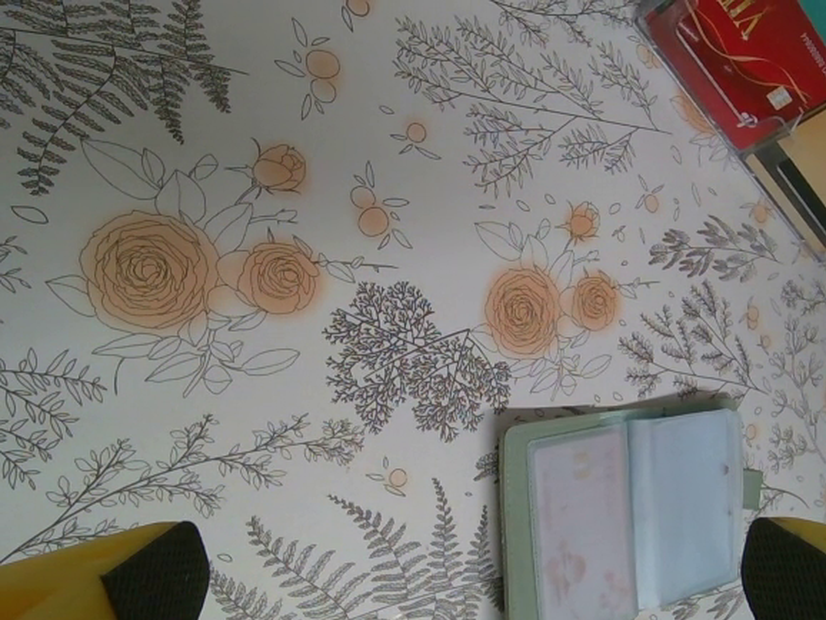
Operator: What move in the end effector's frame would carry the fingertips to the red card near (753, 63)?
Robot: 14.6cm to the right; 7.8cm up; 24.6cm forward
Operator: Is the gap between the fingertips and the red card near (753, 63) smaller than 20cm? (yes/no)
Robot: No
